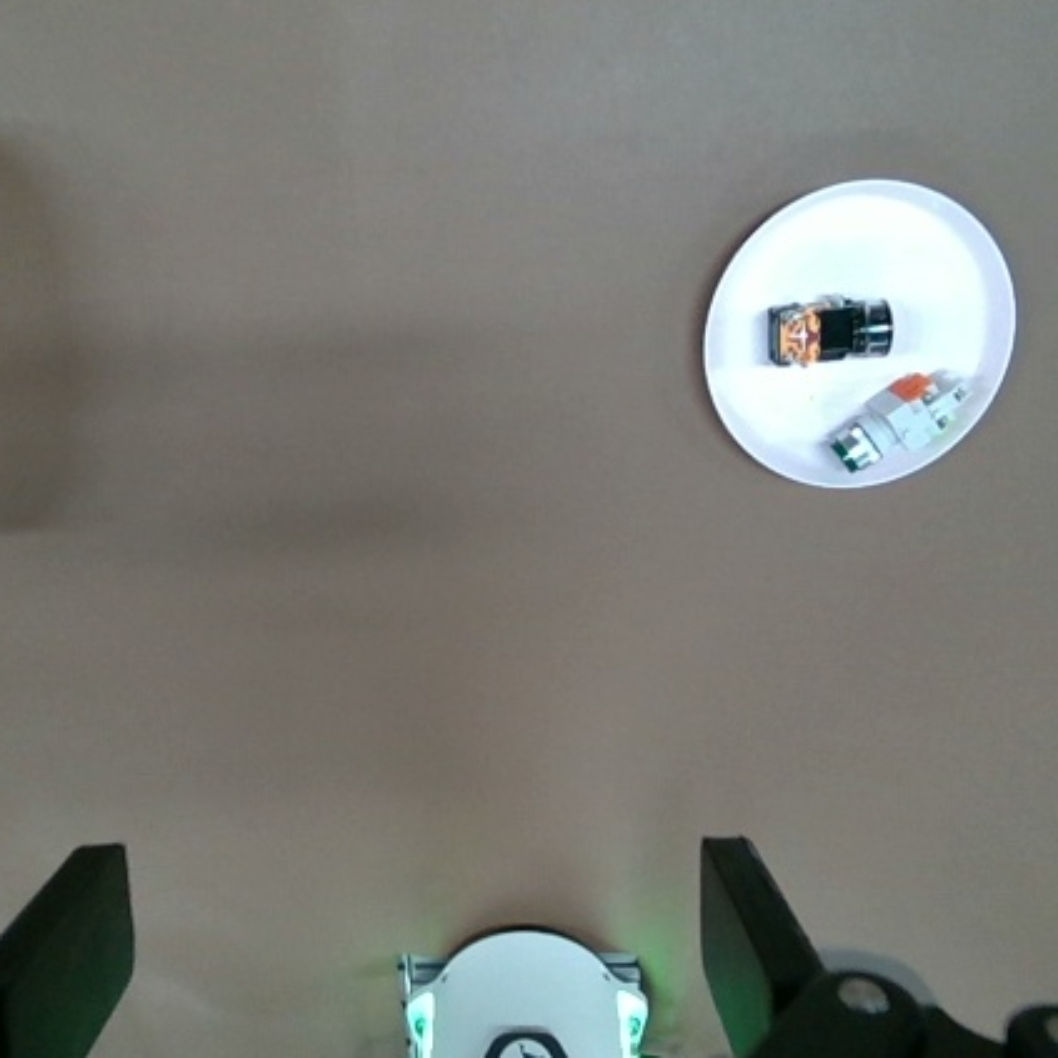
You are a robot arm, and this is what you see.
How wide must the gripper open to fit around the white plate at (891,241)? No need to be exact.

18 cm

